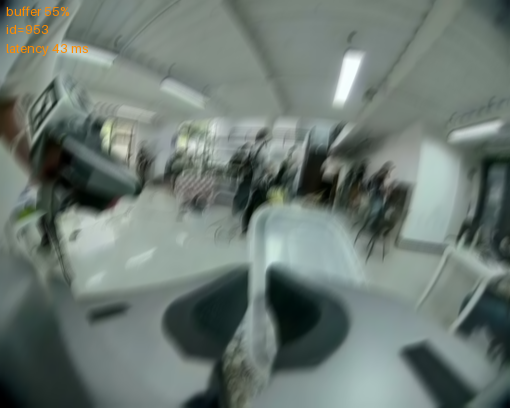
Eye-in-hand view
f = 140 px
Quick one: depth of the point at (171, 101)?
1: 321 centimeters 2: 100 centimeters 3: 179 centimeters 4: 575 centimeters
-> 1: 321 centimeters
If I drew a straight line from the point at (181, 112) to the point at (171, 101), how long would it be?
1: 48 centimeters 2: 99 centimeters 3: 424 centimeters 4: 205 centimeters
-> 2: 99 centimeters
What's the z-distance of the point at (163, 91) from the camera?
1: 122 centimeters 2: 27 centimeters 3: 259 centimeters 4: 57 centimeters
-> 3: 259 centimeters
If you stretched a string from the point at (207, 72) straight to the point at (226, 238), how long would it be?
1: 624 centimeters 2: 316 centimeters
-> 2: 316 centimeters
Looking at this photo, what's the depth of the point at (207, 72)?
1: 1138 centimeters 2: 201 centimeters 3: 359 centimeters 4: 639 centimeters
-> 2: 201 centimeters
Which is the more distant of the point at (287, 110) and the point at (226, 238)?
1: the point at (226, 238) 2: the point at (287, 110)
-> 2: the point at (287, 110)
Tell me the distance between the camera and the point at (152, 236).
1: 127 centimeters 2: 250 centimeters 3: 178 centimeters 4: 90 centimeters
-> 3: 178 centimeters
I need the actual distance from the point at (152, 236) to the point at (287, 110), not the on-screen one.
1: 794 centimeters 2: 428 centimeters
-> 2: 428 centimeters
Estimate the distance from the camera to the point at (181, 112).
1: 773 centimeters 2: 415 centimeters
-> 2: 415 centimeters
